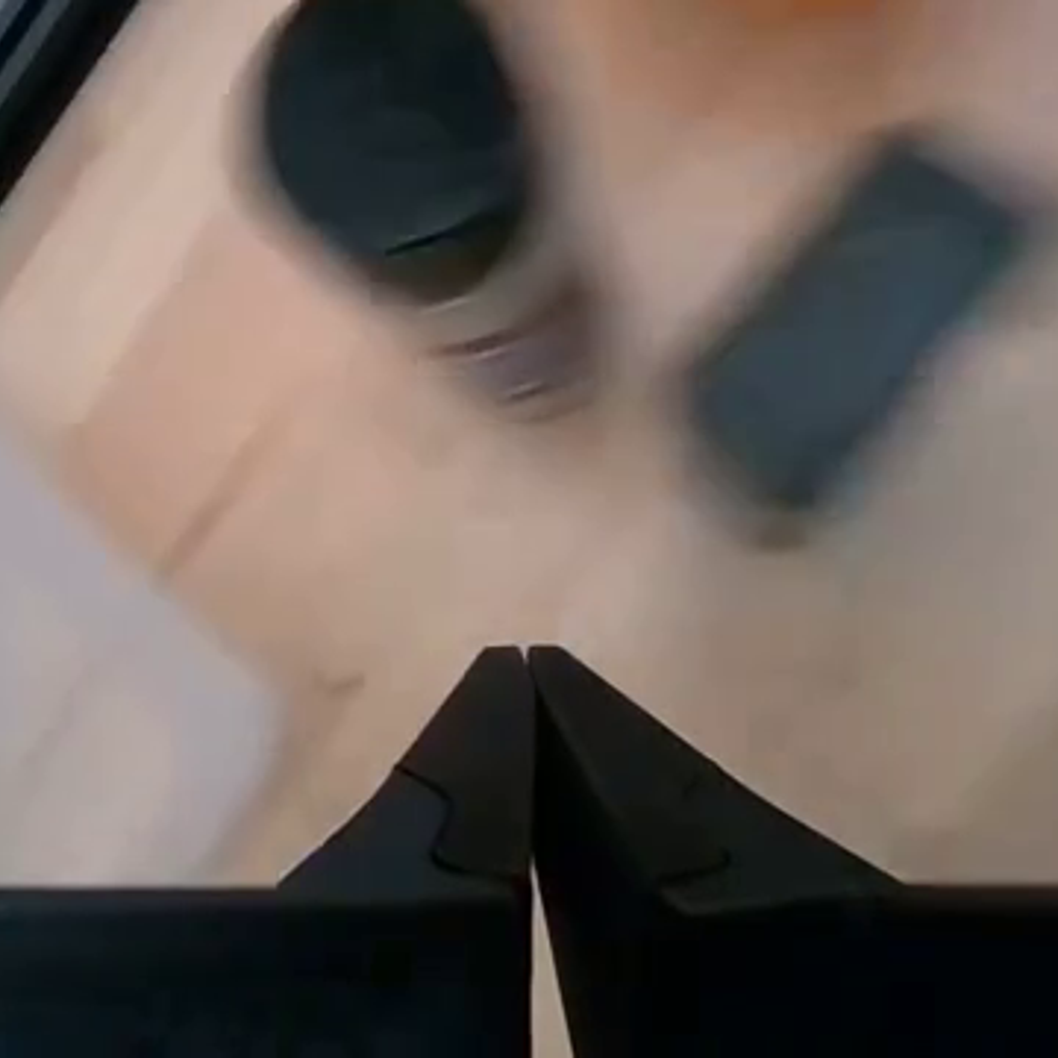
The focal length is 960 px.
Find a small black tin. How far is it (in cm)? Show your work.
Location: (856, 280)
Edge pixels: (730, 474), (962, 177)
Size in pixels = sqrt((962 - 730)^2 + (474 - 177)^2) = 377 px
True size ≈ 5.3 cm
Distance = focal length * true size / size in pixels = 960 * 5.3 / 377 = 13.5 cm
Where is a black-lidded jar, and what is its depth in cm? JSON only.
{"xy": [412, 177], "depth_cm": 12.8}
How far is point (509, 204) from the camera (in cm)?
13.2
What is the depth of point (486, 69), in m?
0.128
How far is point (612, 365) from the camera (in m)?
0.229
